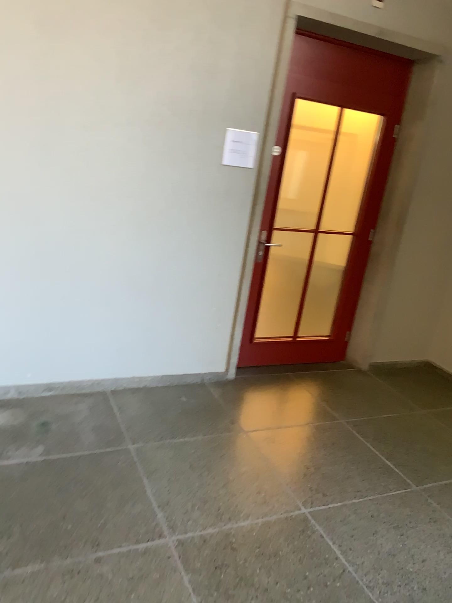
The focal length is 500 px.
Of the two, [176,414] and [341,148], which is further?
[341,148]

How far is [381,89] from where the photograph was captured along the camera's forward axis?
359 cm

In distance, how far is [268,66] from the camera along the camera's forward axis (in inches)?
119

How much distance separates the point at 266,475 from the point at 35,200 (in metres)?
1.93

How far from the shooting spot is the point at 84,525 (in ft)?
6.97

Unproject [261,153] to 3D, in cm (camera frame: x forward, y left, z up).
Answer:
(318, -23, 90)

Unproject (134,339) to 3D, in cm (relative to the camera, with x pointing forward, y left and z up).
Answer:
(326, 59, -29)

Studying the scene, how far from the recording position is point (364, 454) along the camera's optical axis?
9.66 ft

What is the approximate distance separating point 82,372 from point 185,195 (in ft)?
4.24

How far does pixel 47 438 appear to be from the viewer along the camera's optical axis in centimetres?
267

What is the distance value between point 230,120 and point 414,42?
1410 mm

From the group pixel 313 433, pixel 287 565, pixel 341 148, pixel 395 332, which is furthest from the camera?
pixel 395 332

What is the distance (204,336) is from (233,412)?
22.3 inches

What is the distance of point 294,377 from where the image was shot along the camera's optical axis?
12.7 ft

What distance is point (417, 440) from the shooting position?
125 inches

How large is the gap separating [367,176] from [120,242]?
1.97 metres

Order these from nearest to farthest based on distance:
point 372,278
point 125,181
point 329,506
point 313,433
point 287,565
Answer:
point 287,565 < point 329,506 < point 125,181 < point 313,433 < point 372,278

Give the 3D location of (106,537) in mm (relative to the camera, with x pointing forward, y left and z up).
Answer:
(2078, 495, -1006)

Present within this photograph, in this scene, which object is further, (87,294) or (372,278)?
(372,278)

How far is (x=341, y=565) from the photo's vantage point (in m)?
2.12

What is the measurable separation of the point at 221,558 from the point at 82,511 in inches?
25.3

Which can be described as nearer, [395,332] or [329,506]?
[329,506]

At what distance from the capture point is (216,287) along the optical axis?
3389 millimetres
